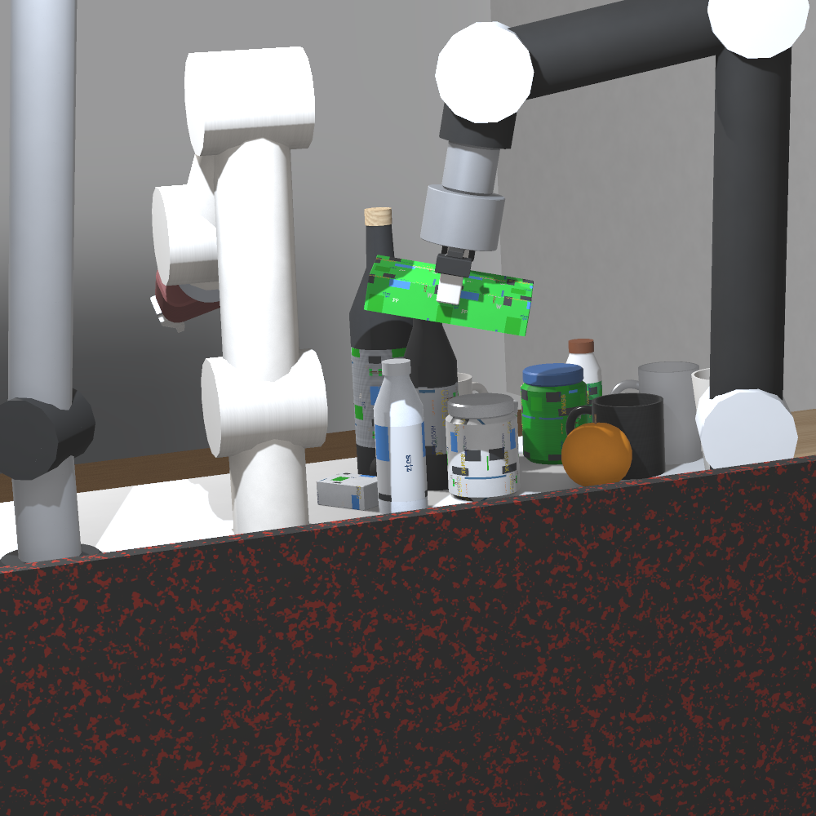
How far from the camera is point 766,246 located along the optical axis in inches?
86.14

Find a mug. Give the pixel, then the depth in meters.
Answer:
[636,426], 2.454 meters

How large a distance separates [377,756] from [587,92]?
5.403 meters

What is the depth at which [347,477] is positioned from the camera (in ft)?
7.952

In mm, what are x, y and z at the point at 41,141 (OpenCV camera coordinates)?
(-327, -238, 2016)

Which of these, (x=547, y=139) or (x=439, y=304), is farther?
(x=547, y=139)

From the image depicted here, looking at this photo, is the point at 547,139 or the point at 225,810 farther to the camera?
the point at 547,139

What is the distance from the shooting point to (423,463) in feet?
7.740

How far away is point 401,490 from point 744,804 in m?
0.533

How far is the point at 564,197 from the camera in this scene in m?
7.297

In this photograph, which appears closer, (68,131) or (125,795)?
(125,795)

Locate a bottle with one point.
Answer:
(400,441)

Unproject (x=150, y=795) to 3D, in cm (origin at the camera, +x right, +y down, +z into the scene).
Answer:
(-20.6, 31.0, 180.8)

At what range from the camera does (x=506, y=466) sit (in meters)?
2.394

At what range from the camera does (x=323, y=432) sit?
6.929 feet

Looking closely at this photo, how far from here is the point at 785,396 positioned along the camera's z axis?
6396 millimetres

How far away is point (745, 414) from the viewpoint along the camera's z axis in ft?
7.230

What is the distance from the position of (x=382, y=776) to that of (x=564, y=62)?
2.361 feet

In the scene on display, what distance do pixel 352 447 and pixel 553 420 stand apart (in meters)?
4.509
